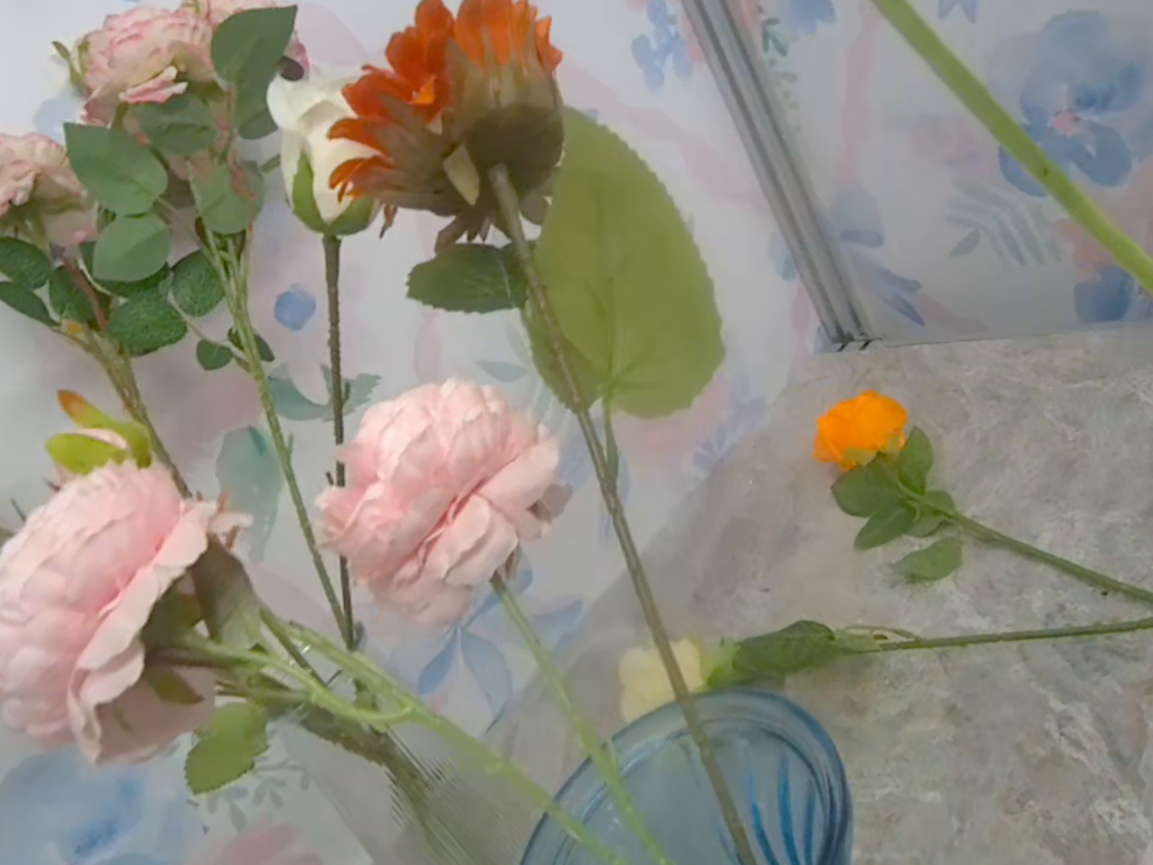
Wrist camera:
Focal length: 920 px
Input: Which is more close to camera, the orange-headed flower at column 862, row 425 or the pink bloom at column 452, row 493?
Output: pink bloom
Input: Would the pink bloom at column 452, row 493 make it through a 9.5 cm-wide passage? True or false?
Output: true
